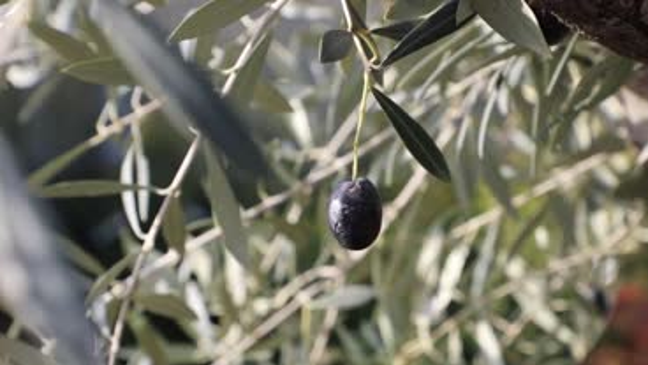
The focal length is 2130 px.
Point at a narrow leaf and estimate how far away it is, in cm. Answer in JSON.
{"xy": [226, 210], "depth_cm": 70.6}
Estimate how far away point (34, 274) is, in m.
0.44
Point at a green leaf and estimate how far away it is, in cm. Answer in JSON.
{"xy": [87, 189], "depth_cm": 75.6}
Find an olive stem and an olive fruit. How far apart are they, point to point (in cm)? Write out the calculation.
Olive stem: at (360, 120), depth ≈ 60.3 cm
Olive fruit: at (354, 214), depth ≈ 63.0 cm
Difference across the image ≈ 2.6 cm
Depth difference = 63.0 − 60.3 = 2.7 cm
Straight-line distance = √(difference across the image² + depth difference²) = √(2.6² + 2.7²) = 3.7 cm
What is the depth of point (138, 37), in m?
0.49
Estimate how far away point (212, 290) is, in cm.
97.4
